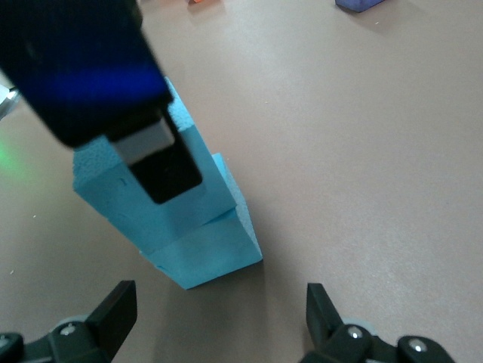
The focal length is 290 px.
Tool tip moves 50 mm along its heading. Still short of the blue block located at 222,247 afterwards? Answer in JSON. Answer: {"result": false}
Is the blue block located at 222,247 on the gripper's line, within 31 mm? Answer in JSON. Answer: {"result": true}
